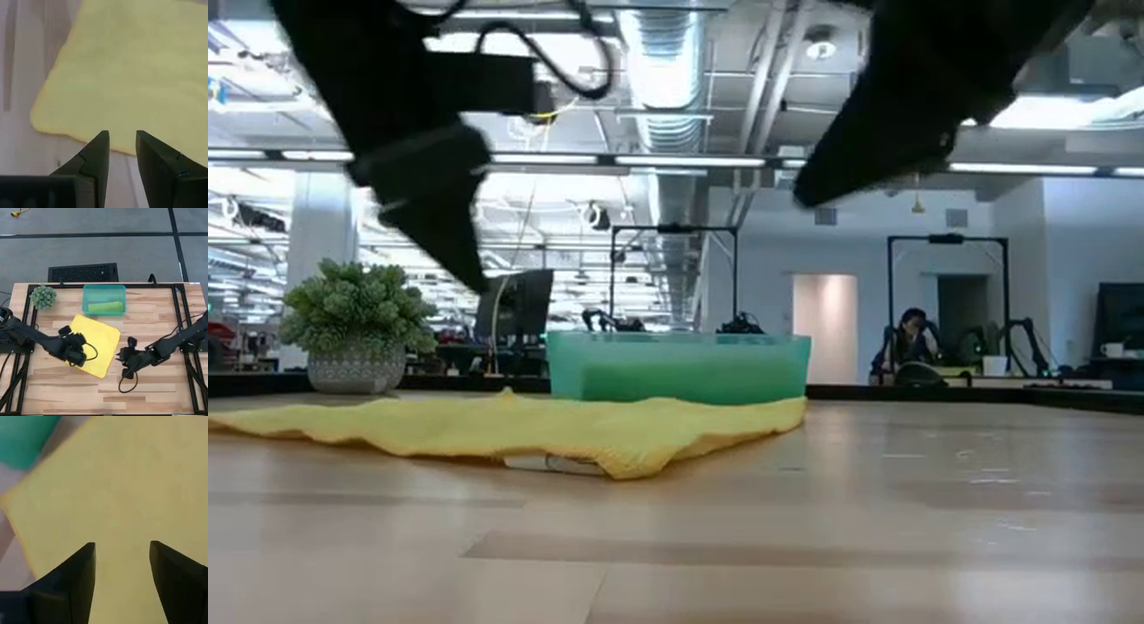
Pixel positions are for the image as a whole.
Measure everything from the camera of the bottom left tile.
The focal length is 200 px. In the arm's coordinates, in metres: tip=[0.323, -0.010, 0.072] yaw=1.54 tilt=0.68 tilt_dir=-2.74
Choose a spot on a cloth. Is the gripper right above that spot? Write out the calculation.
Cloth: at (189, 474)
Spot straight below the gripper: (144, 559)
Error right in the image ≈ 0.048 m
Error up in the image ≈ 0.078 m
Image right, in the arm's axes = (cos(yaw), sin(yaw)) = (cos(1.54), sin(1.54)) = (0.031, 1.000)
Image up, in the arm's axes = (-sin(yaw), cos(yaw)) = (-1.000, 0.031)
Move = error right · image right + error up · image up = 0.048 · (0.031, 1.000) + 0.078 · (-1.000, 0.031) = (-0.077, 0.050) m
Target = tip + move = (0.323, -0.010) + (-0.077, 0.050) = (0.246, 0.040) m
Distance to move = √((-0.077)² + 0.050²) = 0.092 m
Lined up (within 0.02 m)? 0.092 ≥ 0.02, so no
